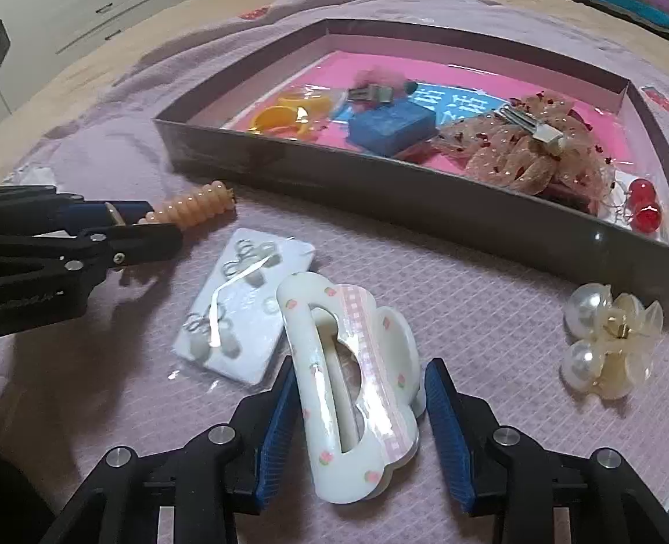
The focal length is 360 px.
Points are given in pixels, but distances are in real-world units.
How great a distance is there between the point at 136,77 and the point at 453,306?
43.3cm

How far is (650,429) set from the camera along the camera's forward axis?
8.8 cm

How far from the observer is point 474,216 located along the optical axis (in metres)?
0.13

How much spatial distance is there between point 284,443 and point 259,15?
54.7cm

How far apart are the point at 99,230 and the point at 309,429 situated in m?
0.12

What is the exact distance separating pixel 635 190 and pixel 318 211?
169mm

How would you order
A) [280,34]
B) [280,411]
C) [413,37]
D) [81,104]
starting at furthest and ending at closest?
[81,104]
[280,34]
[413,37]
[280,411]

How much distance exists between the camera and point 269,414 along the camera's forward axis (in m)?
0.09

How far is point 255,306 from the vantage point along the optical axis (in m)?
0.14

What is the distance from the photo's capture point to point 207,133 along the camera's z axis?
171mm

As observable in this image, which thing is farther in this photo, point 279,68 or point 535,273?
point 279,68

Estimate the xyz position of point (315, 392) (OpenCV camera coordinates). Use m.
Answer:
(-0.006, 0.034, 0.097)

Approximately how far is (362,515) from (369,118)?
18.0cm

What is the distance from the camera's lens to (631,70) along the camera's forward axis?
0.930 ft

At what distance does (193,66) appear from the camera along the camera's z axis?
1.127ft

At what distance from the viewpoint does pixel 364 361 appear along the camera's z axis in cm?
10.3

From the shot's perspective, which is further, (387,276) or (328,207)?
(328,207)

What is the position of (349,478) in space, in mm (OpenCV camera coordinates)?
(3, 55, 85)

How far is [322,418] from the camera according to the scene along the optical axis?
0.09 m

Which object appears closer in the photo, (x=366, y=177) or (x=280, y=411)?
(x=280, y=411)

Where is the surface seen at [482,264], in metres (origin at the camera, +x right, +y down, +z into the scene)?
(0.063, -0.003, 0.143)

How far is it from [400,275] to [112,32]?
7.999 feet

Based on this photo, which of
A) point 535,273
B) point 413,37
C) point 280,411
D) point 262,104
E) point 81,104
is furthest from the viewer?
point 81,104
